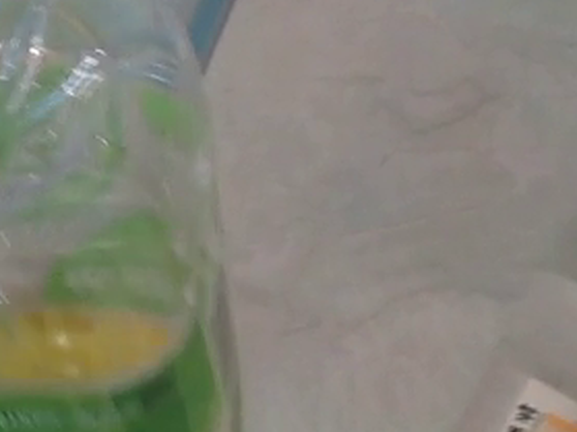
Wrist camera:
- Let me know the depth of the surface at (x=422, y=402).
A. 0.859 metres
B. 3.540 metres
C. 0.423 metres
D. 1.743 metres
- C.
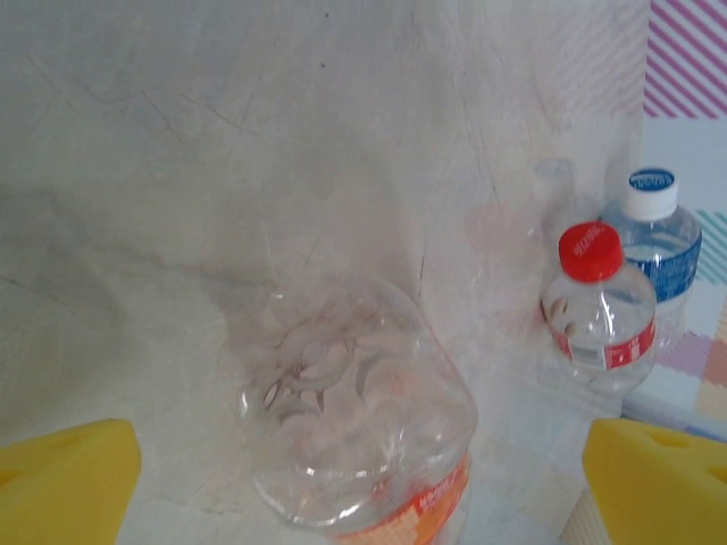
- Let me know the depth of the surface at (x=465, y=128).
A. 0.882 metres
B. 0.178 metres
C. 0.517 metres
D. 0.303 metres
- B.
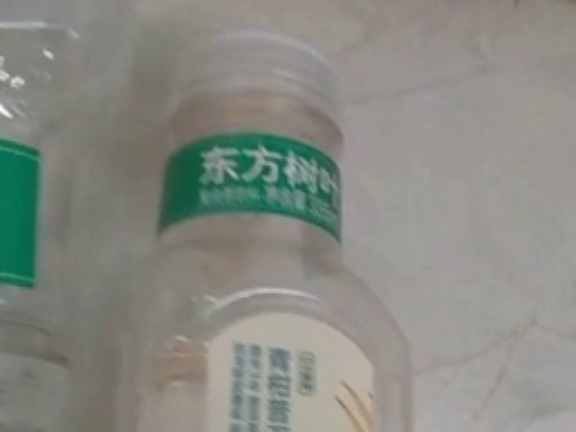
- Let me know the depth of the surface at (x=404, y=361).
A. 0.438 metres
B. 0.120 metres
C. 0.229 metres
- C.
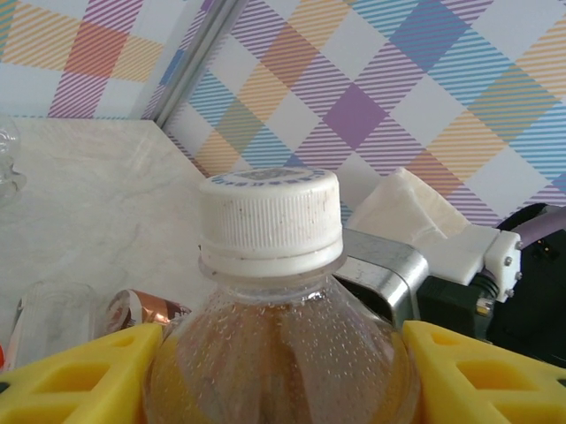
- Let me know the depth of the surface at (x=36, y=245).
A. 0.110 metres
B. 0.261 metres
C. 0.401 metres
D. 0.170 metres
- C.
